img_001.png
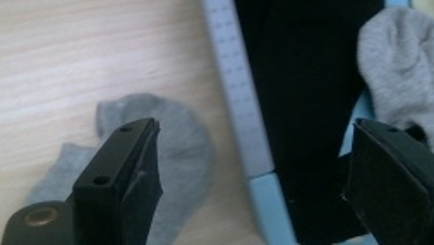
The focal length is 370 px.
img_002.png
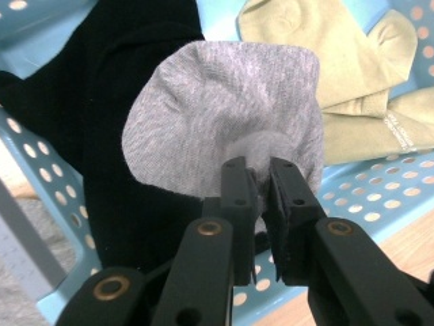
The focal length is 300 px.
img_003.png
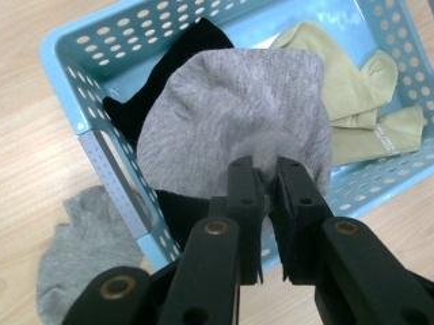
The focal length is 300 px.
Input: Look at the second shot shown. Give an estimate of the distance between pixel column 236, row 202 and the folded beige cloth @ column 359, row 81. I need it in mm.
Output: 178
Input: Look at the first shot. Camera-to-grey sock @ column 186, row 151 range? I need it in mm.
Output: 215
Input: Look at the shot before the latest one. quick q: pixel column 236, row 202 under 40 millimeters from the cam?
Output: No
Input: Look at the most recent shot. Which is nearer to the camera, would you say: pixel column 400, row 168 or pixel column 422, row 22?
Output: pixel column 400, row 168
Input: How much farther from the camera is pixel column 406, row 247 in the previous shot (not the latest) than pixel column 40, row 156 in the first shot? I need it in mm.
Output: 58
